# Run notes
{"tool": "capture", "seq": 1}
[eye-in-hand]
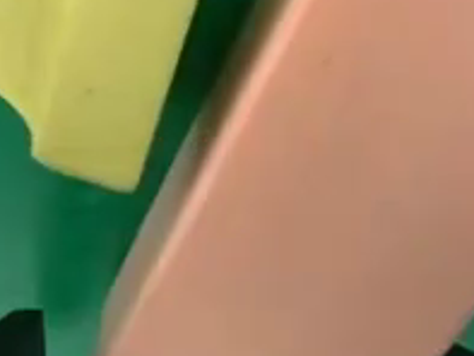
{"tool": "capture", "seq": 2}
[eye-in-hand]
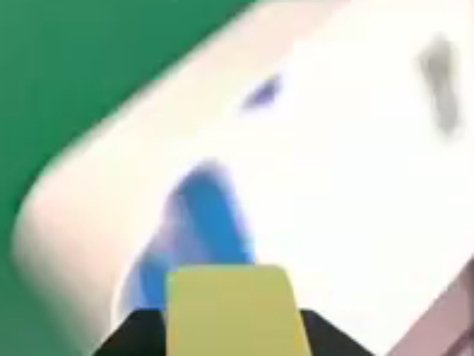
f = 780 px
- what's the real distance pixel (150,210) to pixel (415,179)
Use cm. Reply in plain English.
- About 17.5 cm apart.
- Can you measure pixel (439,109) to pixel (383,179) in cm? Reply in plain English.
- Looks like 5.6 cm.
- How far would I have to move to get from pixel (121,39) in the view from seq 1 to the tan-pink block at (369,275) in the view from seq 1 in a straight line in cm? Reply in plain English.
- I get 3.2 cm.
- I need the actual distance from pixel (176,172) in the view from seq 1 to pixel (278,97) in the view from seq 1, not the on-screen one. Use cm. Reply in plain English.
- Looks like 2.1 cm.
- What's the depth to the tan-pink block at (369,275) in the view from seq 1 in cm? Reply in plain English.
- Roughly 7.7 cm from the viewpoint.
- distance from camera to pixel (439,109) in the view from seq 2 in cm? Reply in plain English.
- 36.4 cm or so.
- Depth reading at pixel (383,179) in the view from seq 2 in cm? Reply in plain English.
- 40.7 cm.
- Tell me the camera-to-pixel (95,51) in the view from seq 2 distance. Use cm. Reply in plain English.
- Approximately 28.3 cm.
